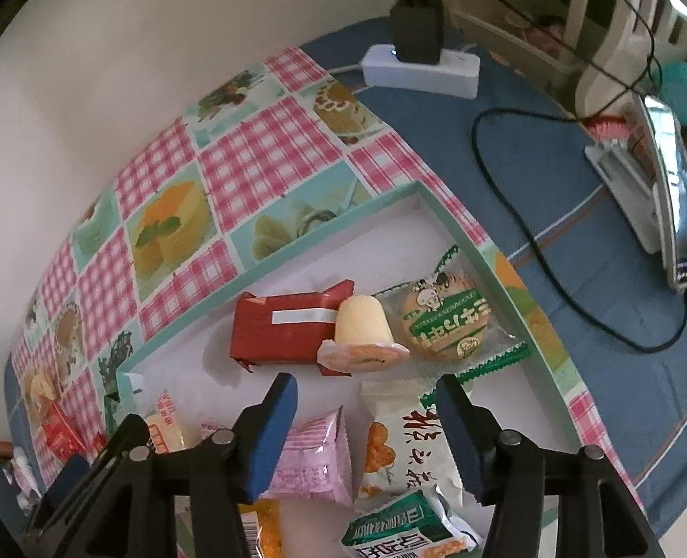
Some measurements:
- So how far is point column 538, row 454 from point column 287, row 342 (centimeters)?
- The distance is about 14.3 cm.
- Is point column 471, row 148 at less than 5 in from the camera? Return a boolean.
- False
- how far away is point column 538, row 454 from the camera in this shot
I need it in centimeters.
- 5.4 cm.
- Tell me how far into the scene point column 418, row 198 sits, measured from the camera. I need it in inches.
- Approximately 7.5 in.
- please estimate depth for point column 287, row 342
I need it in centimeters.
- 17.1 cm or so.
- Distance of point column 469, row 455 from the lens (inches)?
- The depth is 2.6 in.
